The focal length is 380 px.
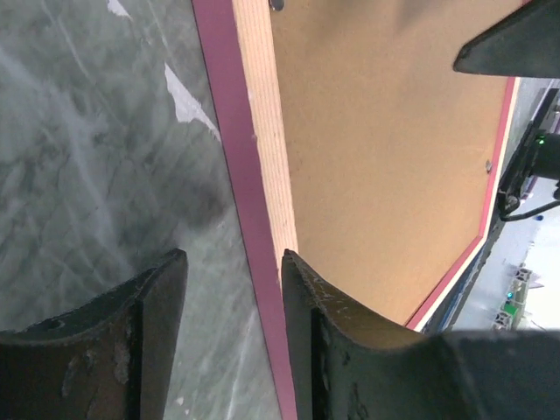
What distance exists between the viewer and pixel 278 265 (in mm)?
170

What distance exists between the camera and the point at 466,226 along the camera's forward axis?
419 millimetres

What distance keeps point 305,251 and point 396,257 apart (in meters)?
0.126

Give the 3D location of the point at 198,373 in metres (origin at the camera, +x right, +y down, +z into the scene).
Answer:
(-0.040, 0.079, 0.178)

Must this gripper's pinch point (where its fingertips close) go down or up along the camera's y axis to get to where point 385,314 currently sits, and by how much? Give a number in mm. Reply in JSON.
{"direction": "down", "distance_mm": 66}

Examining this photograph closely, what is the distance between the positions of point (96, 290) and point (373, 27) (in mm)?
176

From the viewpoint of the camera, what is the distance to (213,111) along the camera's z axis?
0.142 m

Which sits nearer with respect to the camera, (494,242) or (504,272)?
(494,242)

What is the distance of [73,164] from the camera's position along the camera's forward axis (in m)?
0.108

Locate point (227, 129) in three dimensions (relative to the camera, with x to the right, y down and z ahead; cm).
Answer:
(-2.0, -3.1, 14.3)

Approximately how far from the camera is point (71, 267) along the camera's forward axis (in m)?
0.117

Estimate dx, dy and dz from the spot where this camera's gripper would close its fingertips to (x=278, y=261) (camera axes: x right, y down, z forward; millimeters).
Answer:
(18, 4, 21)

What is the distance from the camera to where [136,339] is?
0.275ft

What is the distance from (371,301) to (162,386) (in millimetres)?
205

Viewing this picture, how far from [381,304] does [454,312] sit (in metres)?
0.287

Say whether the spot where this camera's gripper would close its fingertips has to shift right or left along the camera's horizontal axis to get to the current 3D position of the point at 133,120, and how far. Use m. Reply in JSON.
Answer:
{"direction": "left", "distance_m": 0.028}

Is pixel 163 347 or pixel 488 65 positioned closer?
pixel 163 347

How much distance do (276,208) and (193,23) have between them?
0.246ft

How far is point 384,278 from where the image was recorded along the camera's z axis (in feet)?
0.958

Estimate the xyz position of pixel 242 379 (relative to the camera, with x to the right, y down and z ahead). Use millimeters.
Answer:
(-21, 95, 209)

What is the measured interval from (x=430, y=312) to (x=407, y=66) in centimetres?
24.9

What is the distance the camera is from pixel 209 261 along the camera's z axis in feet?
0.535

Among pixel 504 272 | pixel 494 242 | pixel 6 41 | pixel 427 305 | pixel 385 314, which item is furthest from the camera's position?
pixel 504 272

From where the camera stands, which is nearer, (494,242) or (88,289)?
(88,289)

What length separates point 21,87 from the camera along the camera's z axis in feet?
0.305

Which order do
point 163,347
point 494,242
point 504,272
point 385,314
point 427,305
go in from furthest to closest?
point 504,272 → point 494,242 → point 427,305 → point 385,314 → point 163,347

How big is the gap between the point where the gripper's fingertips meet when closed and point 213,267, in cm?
2.1
